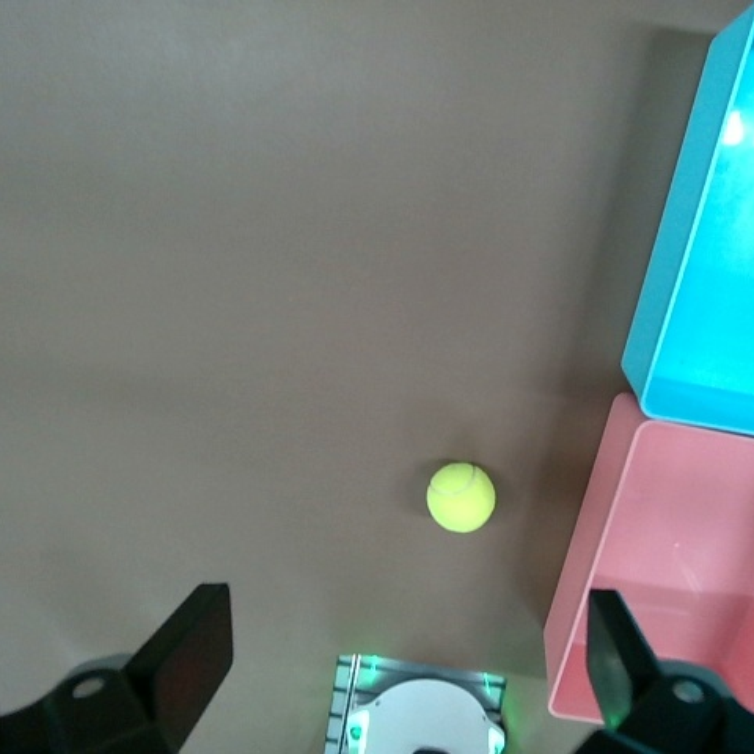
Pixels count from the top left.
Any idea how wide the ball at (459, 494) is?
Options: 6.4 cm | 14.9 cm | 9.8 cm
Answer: 6.4 cm
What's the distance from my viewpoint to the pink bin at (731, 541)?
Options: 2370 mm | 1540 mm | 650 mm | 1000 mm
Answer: 650 mm
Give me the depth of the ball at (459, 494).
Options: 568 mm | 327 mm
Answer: 568 mm
